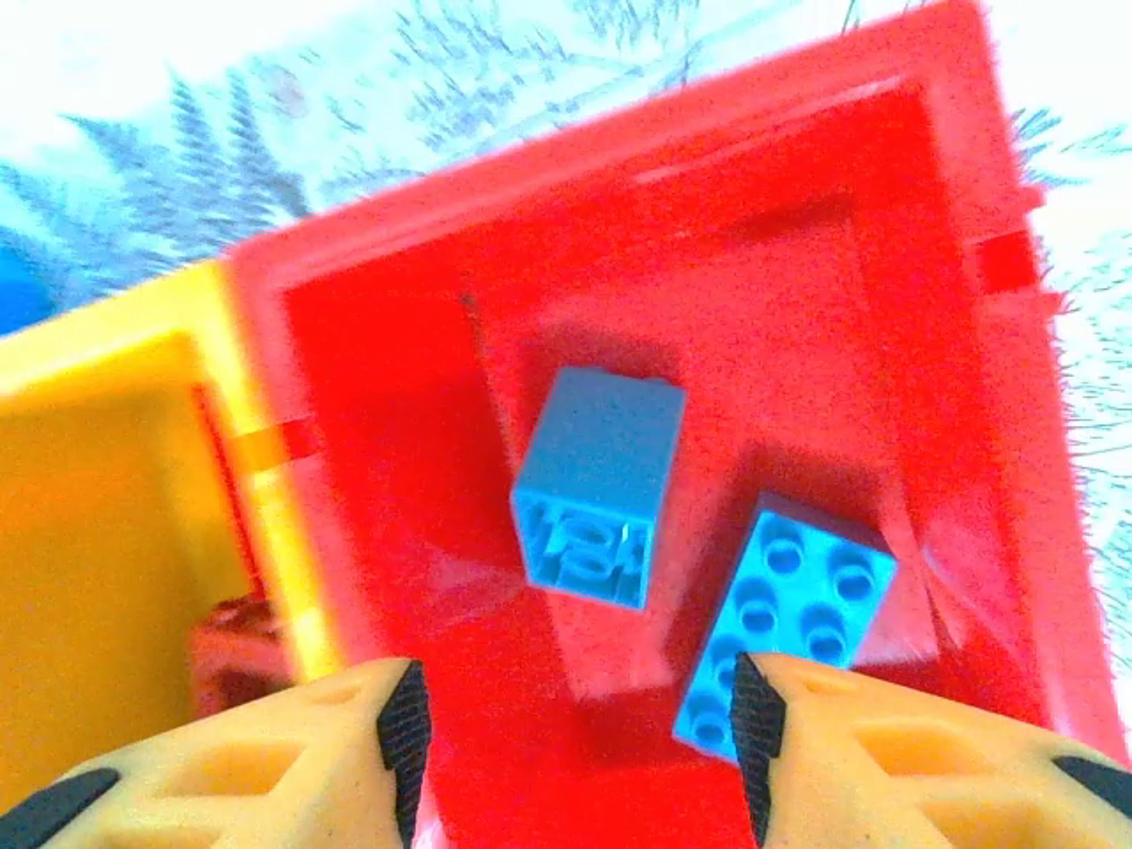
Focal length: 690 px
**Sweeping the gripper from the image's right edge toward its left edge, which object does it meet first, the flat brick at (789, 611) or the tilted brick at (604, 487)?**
The flat brick

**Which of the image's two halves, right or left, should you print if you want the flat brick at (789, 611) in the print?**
Right

